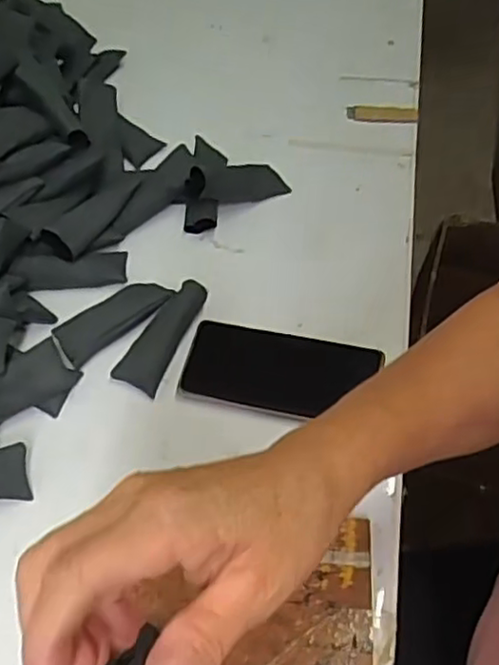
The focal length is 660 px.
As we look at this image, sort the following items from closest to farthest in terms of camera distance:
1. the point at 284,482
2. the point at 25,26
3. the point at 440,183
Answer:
the point at 284,482 → the point at 25,26 → the point at 440,183

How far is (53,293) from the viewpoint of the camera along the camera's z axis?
2.017 ft

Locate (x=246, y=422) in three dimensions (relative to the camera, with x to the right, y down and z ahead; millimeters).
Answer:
(-2, 73, 528)

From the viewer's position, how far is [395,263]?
0.627m

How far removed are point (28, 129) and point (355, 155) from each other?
0.318m

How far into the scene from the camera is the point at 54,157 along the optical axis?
598mm

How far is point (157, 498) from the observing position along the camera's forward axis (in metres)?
0.209

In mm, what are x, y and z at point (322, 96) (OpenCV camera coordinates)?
(109, -346, 985)

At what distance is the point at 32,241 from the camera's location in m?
0.590

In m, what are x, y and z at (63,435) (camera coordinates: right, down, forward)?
(-0.150, 0.083, 0.536)

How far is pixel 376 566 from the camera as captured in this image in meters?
0.451

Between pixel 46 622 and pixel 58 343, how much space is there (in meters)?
0.387

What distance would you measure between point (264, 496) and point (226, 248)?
435 mm

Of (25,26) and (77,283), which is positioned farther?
(25,26)

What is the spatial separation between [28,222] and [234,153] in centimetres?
21.7

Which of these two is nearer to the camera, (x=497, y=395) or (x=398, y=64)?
(x=497, y=395)

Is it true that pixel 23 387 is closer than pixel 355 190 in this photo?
Yes

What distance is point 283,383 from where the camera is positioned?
0.530 metres

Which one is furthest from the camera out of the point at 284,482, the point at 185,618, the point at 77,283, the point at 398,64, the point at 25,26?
the point at 398,64

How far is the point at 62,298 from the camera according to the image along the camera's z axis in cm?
61.5

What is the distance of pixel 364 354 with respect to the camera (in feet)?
1.767

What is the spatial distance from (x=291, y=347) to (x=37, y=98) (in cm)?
32.8

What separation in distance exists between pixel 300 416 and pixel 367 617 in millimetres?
158
